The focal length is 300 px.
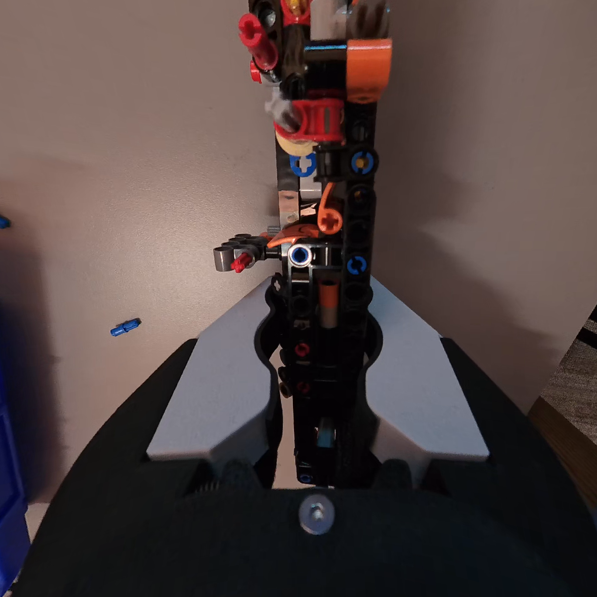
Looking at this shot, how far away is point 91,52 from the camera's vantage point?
0.470 ft

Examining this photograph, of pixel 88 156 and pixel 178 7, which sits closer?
pixel 178 7

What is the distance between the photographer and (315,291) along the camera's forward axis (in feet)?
0.32

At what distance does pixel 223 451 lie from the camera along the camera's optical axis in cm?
6.4

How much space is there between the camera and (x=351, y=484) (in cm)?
10.1

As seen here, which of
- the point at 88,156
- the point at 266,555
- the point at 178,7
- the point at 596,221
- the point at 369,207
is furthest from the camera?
the point at 596,221

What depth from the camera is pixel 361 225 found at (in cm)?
8.3

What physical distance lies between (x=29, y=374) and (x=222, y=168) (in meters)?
0.18

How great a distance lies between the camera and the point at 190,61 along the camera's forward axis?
0.15 m

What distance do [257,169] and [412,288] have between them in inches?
4.74

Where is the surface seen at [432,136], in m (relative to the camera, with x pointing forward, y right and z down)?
(0.160, 0.074, -0.088)

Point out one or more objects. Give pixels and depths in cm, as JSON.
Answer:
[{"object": "table", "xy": [118, 106], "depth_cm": 15.1}]

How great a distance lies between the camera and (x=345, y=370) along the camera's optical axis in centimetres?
10.0

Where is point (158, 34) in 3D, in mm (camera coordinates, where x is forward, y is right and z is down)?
(142, -62, -118)

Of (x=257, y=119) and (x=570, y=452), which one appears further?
(x=570, y=452)

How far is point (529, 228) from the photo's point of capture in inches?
7.12

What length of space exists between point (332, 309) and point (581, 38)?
197 mm

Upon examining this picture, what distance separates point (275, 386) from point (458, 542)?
48mm
